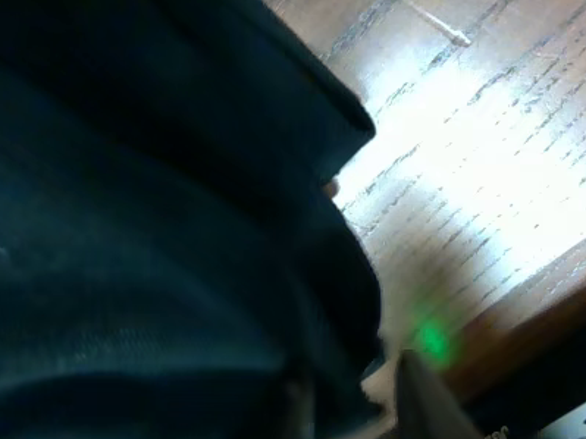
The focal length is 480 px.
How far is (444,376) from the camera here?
0.195 metres

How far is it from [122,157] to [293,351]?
0.236ft

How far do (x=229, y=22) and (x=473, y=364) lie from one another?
162 mm

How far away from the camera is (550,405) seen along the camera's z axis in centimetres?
17.7

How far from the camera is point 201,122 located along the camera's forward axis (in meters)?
0.117

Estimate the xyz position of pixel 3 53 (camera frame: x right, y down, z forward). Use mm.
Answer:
(-60, -35, 107)

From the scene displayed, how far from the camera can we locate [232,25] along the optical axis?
0.347 feet

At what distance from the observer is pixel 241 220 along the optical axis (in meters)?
0.131

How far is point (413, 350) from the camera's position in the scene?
0.183 m

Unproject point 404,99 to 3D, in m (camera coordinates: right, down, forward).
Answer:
(0.029, -0.031, 0.120)

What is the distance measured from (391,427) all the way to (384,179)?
0.134 m

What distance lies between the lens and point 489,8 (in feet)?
0.349

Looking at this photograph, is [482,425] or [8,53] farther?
[482,425]

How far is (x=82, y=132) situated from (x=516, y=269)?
5.45 inches

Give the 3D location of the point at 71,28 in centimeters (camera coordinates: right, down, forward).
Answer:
(-4.6, -4.0, 10.4)

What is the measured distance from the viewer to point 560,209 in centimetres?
14.4

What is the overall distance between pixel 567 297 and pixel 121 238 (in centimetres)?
15.6

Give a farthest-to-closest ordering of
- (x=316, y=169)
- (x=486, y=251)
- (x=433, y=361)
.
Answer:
(x=433, y=361) → (x=486, y=251) → (x=316, y=169)

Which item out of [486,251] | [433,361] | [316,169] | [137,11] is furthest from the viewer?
[433,361]

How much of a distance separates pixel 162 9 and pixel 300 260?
73mm

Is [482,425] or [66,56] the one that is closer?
[66,56]

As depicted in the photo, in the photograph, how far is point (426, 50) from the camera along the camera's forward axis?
11.2cm
